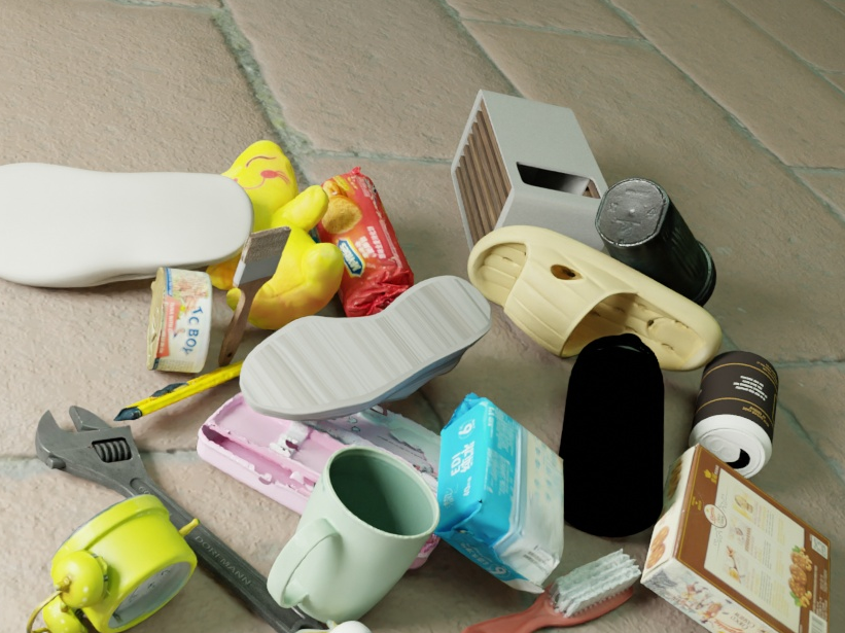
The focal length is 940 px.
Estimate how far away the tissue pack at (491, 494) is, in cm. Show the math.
Edges: (494, 403), (495, 577)
True size across the view ≈ 13.4 cm
Size in the image = √((495 - 494)² + (577 - 403)²) = 174 px
Distance from the camera = focal length · true size / size in the image = 940 · 13.4 / 174 = 72.4 cm
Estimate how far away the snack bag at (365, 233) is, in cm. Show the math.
Edges: (328, 178), (385, 308)
True size across the view ≈ 13.8 cm
Size in the image = √((385 - 328)² + (308 - 178)²) = 142 px
Distance from the camera = focal length · true size / size in the image = 940 · 13.8 / 142 = 91.4 cm
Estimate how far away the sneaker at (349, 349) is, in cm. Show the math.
Edges: (241, 392), (492, 315)
True size across the view ≈ 21.8 cm
Size in the image = √((492 - 241)² + (392 - 315)²) = 263 px
Distance from the camera = focal length · true size / size in the image = 940 · 21.8 / 263 = 77.9 cm
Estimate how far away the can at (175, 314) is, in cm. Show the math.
Edges: (184, 269), (175, 372)
True size across the view ≈ 8.6 cm
Size in the image = √((184 - 175)² + (372 - 269)²) = 103 px
Distance from the camera = focal length · true size / size in the image = 940 · 8.6 / 103 = 78.5 cm
